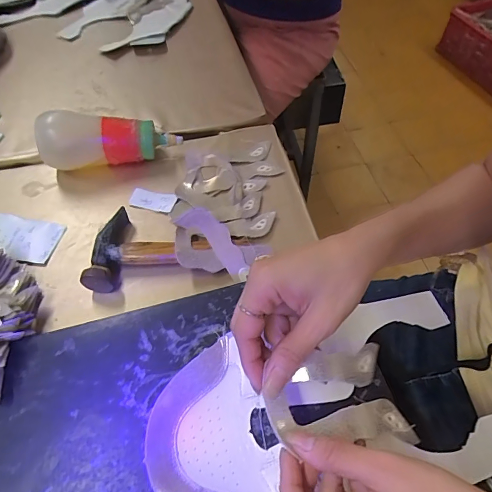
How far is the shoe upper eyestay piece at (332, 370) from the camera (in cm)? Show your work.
Endpoints: (270, 424), (407, 421)
Actual size ≈ 9.7 cm
Size in the image = √((407 - 270)² + (424 - 421)²) = 137 px
Focal length ≈ 380 px
Depth = focal length × actual size / size in the image = 380 × 9.7 / 137 = 26.9 cm
